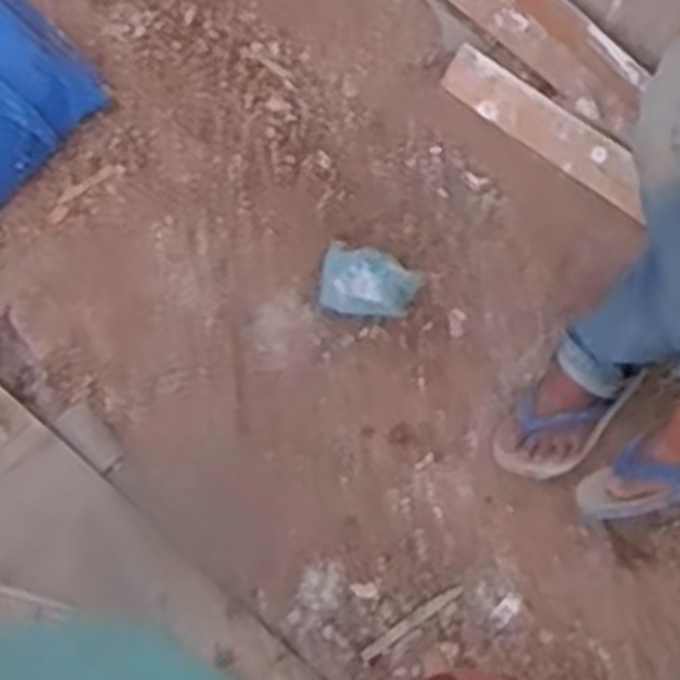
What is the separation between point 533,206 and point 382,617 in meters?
0.691

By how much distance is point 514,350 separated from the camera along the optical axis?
1681 millimetres

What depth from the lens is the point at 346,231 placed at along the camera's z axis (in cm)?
179.3

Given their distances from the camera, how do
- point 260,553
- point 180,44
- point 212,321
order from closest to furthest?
point 260,553 → point 212,321 → point 180,44

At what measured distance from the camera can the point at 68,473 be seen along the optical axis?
65.58 inches

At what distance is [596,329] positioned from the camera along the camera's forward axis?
1.640 m

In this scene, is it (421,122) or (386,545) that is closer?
(386,545)

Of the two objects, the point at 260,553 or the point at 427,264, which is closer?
the point at 260,553

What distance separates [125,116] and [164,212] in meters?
0.208

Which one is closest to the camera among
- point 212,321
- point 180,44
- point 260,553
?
point 260,553

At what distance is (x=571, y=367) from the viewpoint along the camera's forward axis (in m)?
1.640

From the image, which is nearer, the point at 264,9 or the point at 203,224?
the point at 203,224

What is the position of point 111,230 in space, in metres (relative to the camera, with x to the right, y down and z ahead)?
(-0.357, -0.173, 1.809)

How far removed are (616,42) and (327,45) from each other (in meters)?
0.502

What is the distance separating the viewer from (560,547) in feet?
5.079

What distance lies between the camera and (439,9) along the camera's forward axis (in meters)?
2.025

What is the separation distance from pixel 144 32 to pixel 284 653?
1124 mm

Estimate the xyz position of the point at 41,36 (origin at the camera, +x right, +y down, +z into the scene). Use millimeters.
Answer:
(-519, -529, 1987)

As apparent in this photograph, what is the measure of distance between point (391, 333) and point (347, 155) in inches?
13.53

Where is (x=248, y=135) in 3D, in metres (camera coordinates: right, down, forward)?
(-0.152, -0.340, 1.887)

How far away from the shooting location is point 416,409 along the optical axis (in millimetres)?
1634

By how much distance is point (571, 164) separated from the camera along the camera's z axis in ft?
5.972

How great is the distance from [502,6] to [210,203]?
0.628 m
